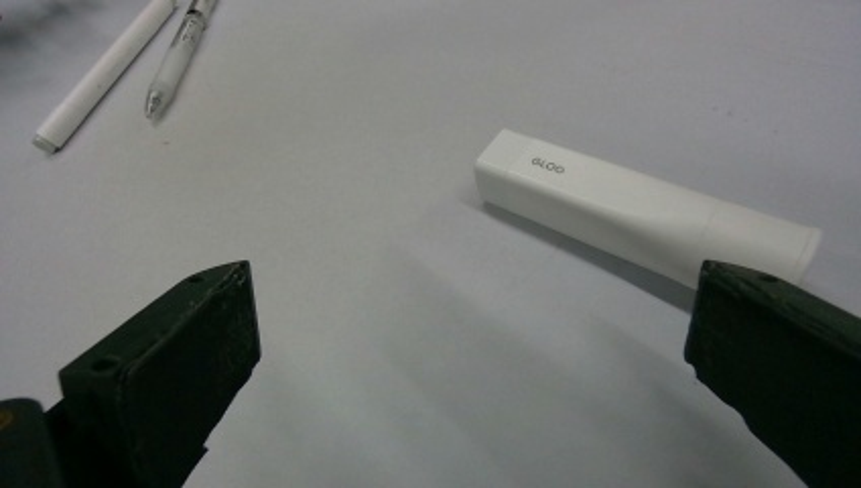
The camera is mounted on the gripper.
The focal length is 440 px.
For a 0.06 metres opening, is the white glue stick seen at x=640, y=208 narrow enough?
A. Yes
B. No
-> A. Yes
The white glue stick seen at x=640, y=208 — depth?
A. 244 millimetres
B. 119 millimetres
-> B. 119 millimetres
